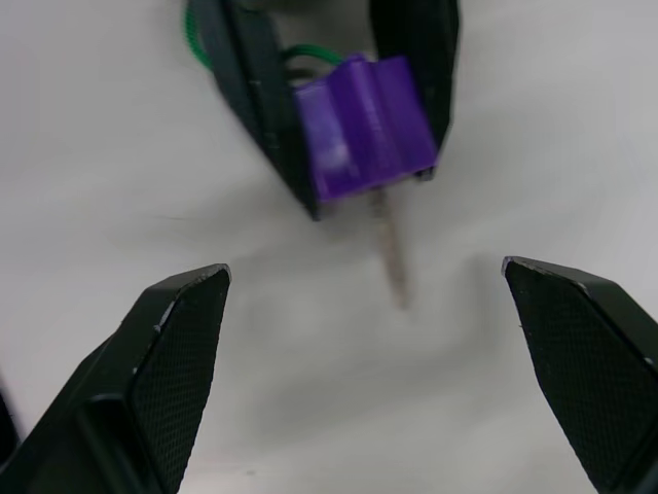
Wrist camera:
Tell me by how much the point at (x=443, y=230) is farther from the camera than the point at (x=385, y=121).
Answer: 2.5cm more distance.
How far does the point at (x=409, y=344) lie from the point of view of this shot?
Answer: 11.9cm from the camera.
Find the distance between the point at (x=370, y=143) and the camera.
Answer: It's about 9.4cm away.
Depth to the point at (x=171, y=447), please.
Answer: About 6.7cm.
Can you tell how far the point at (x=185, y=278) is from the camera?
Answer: Approximately 8.2cm.
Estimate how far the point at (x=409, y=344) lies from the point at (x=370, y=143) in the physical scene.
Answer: The distance is about 6.0cm.
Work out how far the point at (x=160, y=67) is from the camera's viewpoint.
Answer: I'd estimate 11.0cm.
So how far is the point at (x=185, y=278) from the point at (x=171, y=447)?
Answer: 3.1cm
